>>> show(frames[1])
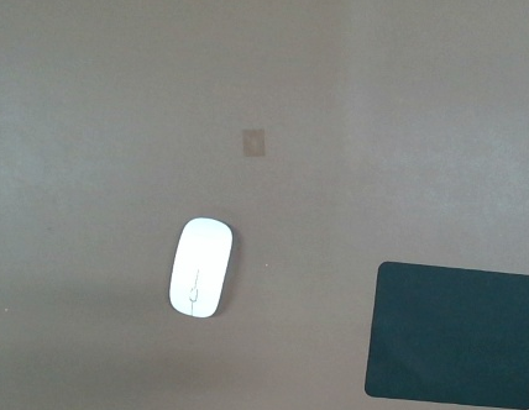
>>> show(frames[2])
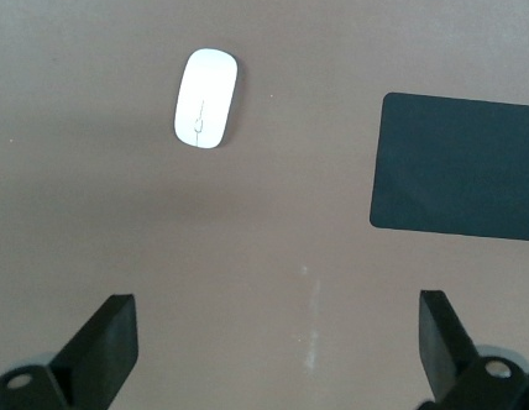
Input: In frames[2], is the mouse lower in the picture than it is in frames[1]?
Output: No.
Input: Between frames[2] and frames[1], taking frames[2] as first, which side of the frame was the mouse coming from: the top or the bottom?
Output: The top.
